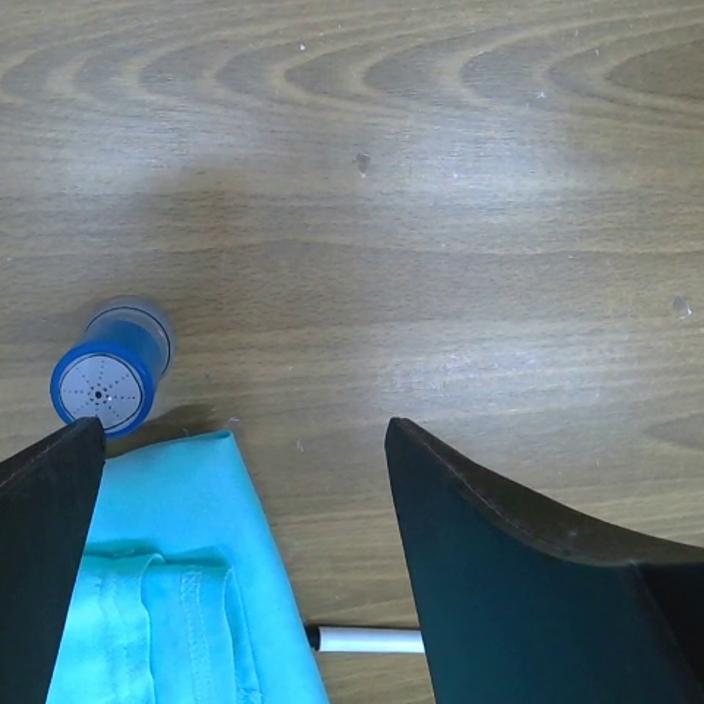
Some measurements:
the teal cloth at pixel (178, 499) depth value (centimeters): 20.7
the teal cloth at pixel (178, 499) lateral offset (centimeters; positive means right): -2.6
